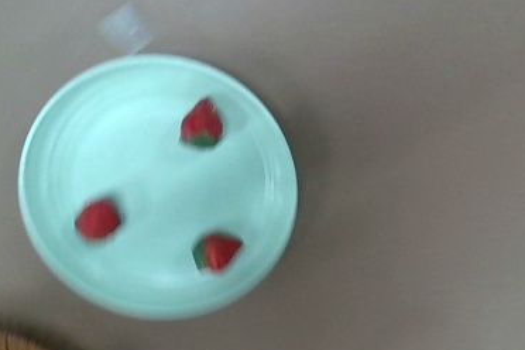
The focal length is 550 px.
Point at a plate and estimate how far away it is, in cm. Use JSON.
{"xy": [102, 140], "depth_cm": 39.9}
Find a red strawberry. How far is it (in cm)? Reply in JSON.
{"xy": [202, 126], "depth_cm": 38.5}
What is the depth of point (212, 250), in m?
0.414
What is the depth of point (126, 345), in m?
0.461
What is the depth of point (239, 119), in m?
0.401
